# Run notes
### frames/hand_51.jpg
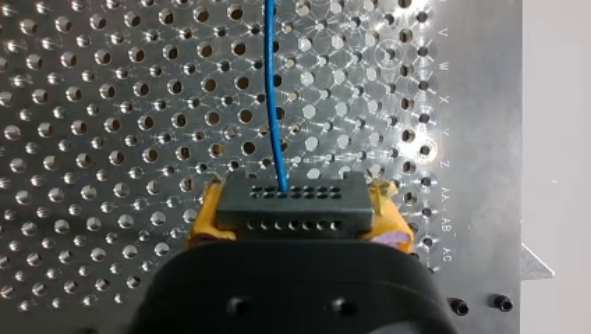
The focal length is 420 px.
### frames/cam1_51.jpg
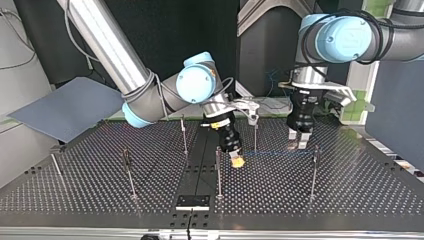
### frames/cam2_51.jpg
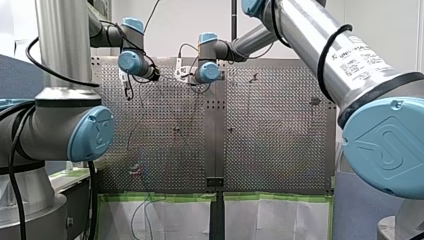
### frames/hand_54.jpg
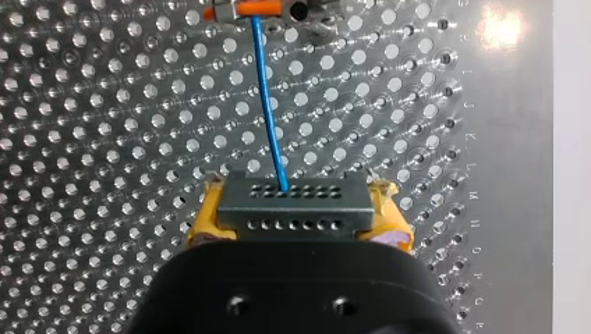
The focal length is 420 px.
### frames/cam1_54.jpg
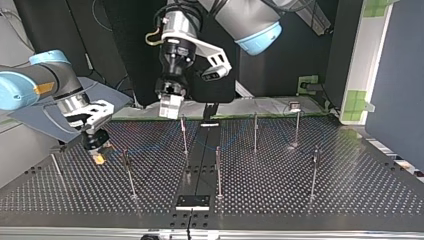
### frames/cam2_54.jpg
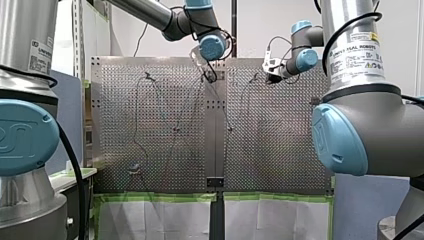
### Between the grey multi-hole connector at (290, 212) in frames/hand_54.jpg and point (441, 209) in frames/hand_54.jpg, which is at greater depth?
point (441, 209) in frames/hand_54.jpg

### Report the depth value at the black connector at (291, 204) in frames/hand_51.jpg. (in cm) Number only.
11.7

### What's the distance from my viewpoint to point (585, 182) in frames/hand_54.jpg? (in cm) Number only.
26.5

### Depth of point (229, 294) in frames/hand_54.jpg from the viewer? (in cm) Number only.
7.6

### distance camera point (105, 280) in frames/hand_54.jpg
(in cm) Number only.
33.1

